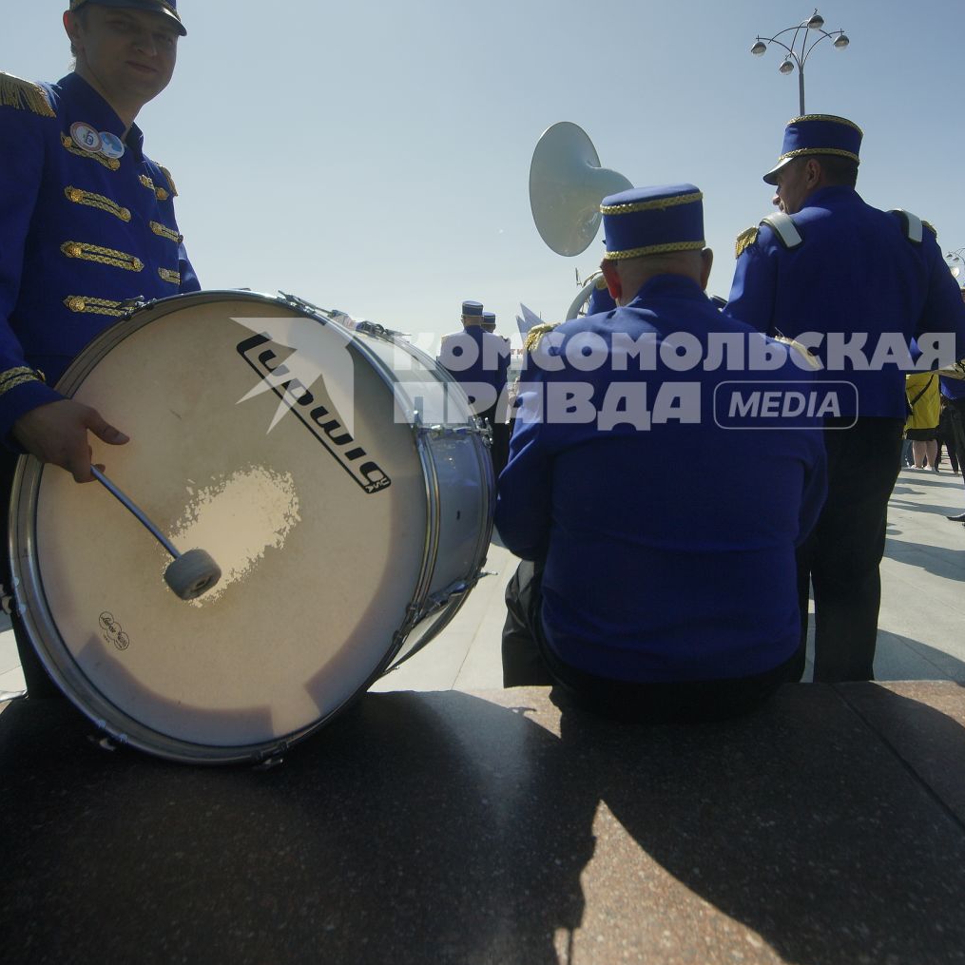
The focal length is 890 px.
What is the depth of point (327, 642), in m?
1.262
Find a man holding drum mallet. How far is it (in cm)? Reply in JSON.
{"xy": [51, 210], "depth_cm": 148.1}
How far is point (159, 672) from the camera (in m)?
1.301
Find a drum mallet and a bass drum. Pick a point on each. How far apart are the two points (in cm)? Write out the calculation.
Drum mallet: at (183, 564), depth ~ 123.1 cm
Bass drum: at (272, 511), depth ~ 128.7 cm
Offset in the image plane ~ 12.2 cm
Depth offset = 128.7 - 123.1 = 5.6 cm
Total distance = sqrt(offset in the image plane**2 + depth offset**2) = sqrt(12.2**2 + 5.6**2) = 13.4 cm
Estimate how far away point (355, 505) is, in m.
1.272
